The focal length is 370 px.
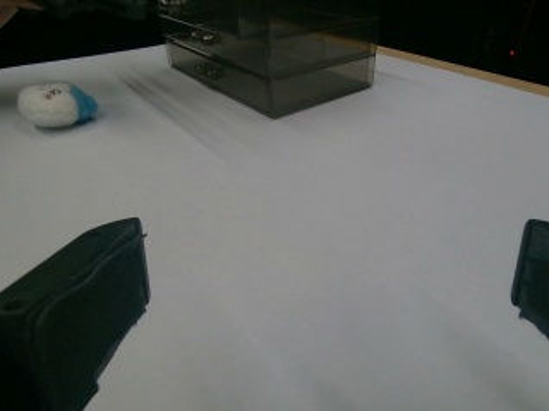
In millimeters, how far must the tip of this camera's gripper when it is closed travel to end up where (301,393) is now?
67

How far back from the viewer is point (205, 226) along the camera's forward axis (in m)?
0.220

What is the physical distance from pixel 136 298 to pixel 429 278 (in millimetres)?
141

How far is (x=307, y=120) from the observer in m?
0.335

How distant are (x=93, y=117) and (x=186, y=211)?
0.198 m

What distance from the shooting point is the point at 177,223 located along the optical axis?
0.224 meters

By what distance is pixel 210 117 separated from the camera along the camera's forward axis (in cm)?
35.3

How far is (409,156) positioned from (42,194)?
260 millimetres

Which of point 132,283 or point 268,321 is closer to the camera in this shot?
point 132,283

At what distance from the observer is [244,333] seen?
0.159 meters

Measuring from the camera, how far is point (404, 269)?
7.16 inches

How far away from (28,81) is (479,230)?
51.8 cm

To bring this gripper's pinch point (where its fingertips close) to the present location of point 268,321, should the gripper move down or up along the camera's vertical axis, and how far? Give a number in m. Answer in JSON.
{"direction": "down", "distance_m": 0.044}

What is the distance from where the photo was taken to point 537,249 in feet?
0.240

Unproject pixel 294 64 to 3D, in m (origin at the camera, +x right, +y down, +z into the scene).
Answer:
(0.018, -0.124, 0.325)

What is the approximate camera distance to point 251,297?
175 mm

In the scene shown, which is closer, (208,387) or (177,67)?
(208,387)

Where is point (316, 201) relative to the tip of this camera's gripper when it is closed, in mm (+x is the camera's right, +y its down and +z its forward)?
(11, -9, 123)

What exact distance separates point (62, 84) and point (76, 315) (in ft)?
1.137

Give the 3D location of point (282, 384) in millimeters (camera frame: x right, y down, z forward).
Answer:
(3, 67, 139)

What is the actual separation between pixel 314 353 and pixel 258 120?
237mm

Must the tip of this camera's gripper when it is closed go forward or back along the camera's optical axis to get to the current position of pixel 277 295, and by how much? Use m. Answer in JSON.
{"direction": "forward", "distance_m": 0.062}

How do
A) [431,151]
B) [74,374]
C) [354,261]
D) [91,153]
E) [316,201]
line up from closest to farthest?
[74,374], [354,261], [316,201], [431,151], [91,153]

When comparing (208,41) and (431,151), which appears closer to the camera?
(431,151)

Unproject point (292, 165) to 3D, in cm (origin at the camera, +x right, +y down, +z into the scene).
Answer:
(1.4, -2.9, 27.2)

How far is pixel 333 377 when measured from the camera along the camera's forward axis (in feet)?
0.457

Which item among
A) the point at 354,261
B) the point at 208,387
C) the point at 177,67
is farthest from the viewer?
the point at 177,67
